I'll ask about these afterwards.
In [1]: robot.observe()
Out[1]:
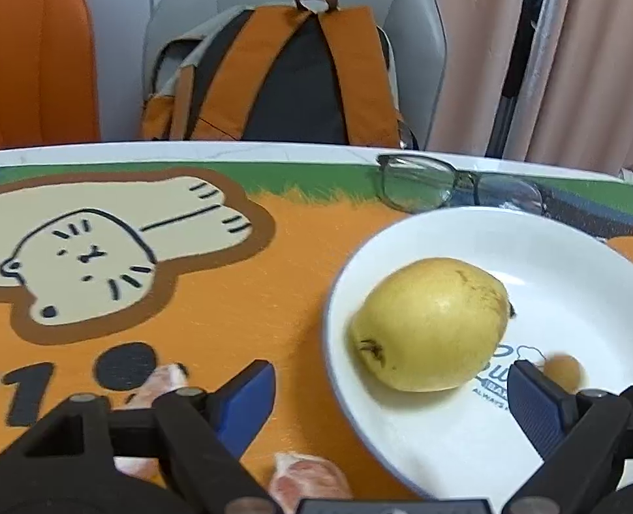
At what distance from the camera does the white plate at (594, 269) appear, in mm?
265 millimetres
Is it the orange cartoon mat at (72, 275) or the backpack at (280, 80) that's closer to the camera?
The orange cartoon mat
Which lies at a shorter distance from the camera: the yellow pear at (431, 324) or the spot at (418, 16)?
The yellow pear at (431, 324)
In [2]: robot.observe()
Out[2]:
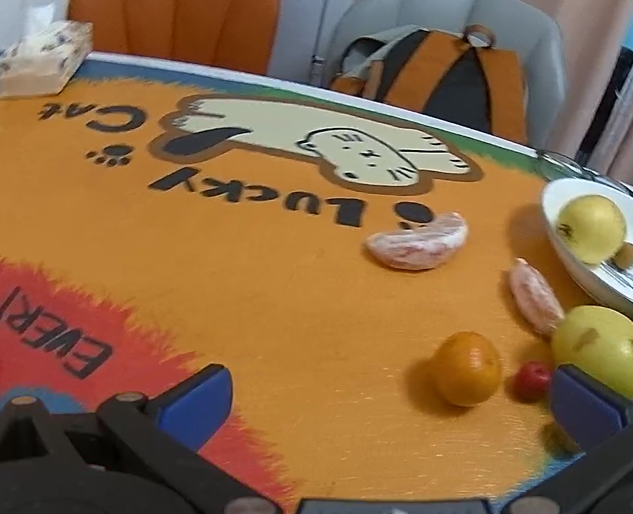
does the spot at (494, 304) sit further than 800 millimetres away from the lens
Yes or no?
No
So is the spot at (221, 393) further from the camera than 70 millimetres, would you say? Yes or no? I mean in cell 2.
Yes
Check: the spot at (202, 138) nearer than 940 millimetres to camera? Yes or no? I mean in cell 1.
Yes
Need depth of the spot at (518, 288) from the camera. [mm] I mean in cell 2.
337 millimetres
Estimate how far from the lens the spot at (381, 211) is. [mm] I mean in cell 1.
350 millimetres
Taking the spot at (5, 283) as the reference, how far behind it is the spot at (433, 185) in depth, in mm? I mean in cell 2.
181 millimetres
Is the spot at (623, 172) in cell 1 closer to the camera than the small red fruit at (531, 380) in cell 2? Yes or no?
No
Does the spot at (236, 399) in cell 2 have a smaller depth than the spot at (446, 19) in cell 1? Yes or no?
Yes
